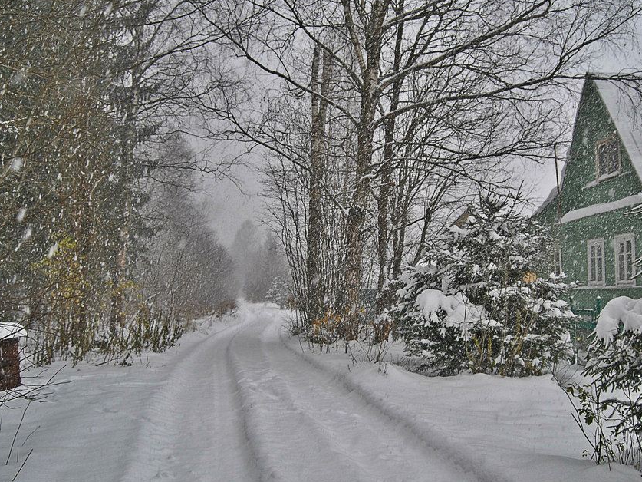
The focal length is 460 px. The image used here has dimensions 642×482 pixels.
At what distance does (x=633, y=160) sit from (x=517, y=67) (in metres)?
6.45

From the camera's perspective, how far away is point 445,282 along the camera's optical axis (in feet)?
20.5

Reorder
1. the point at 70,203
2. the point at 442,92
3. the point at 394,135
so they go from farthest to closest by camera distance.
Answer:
the point at 394,135 → the point at 442,92 → the point at 70,203

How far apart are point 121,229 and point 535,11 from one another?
35.9ft

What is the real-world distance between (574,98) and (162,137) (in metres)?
11.7

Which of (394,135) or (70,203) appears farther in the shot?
(394,135)

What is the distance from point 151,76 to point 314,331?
820 centimetres

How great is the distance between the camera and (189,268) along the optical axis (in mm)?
19376

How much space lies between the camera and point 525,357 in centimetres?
585

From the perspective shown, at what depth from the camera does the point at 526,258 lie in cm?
597

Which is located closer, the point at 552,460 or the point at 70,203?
the point at 552,460

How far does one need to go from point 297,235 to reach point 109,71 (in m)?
5.29

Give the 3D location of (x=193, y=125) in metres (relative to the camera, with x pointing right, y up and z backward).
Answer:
(-3.38, 3.08, -12.33)

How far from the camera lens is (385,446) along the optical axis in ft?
11.8

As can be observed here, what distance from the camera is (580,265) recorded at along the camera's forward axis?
15833mm

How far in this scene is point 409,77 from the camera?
11137 millimetres

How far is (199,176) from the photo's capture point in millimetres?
15630

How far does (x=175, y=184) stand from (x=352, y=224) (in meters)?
5.49

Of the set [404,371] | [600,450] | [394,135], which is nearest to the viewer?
[600,450]

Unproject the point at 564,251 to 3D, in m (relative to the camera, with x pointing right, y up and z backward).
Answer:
(9.11, -0.39, -16.77)

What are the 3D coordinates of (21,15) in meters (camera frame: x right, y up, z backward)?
(-2.23, 1.68, -3.50)

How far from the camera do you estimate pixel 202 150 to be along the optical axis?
11.7 m
